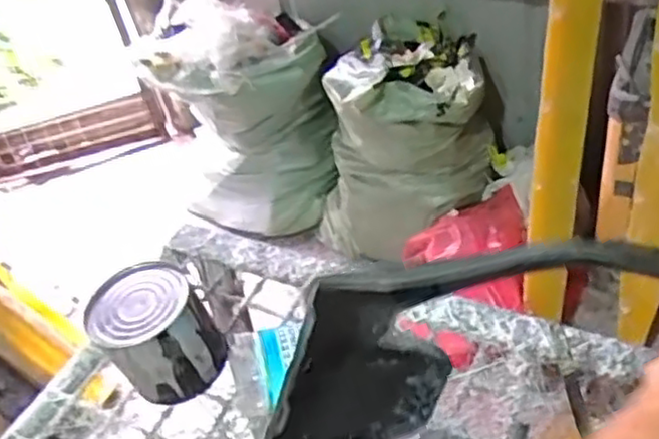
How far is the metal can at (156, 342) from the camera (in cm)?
69.6
